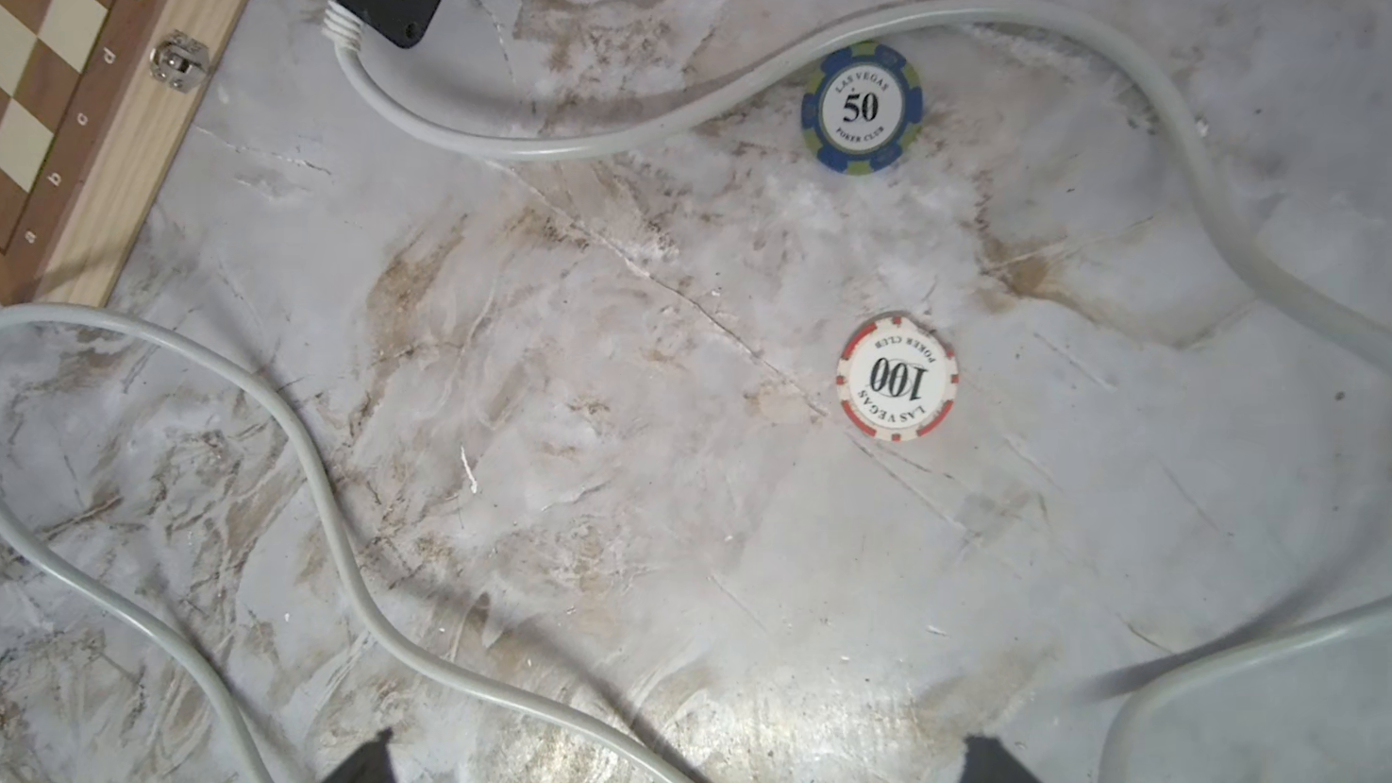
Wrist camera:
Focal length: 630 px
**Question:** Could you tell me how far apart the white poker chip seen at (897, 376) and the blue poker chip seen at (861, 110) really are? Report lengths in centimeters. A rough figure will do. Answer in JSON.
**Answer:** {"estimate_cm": 8}

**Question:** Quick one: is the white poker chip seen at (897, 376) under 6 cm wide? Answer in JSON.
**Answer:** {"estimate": true}

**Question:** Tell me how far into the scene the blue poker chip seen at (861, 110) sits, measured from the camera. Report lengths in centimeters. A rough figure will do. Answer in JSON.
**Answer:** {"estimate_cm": 21}

